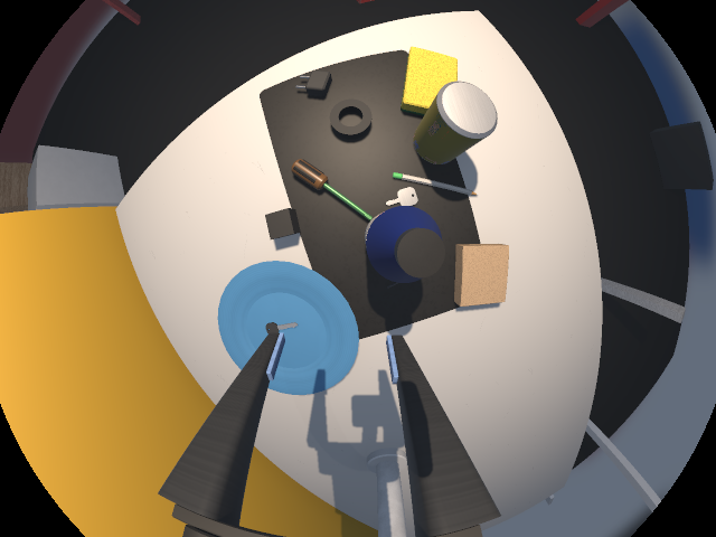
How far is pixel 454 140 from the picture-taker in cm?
19.9

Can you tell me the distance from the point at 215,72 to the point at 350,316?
60.98 inches

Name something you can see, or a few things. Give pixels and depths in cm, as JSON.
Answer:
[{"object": "screwdriver", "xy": [320, 182], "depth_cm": 28.4}, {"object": "can", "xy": [454, 122], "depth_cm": 17.6}, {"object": "pencil", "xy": [433, 184], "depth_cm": 29.6}, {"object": "block", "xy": [282, 223], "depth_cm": 28.4}, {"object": "plate", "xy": [283, 303], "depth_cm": 33.5}, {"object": "key", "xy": [405, 197], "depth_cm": 30.4}]

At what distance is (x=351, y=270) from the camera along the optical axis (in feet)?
1.075

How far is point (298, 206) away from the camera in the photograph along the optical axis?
12.30 inches

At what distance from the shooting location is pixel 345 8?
0.779 m

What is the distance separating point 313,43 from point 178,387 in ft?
4.979

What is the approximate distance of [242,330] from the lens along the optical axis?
13.49 inches

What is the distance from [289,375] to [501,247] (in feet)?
1.248

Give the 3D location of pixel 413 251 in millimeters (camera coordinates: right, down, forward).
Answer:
(33, -10, 138)

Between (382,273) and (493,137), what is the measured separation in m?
0.294

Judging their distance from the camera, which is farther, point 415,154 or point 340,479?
point 340,479

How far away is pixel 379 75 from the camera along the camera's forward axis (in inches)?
10.71

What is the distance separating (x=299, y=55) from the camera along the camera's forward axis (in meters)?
0.265

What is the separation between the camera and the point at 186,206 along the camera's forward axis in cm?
31.4

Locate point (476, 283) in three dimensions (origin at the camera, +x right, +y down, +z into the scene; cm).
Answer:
(16.3, 2.1, 30.0)

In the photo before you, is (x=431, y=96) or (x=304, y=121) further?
(x=304, y=121)

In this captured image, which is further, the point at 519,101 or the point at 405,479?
the point at 405,479
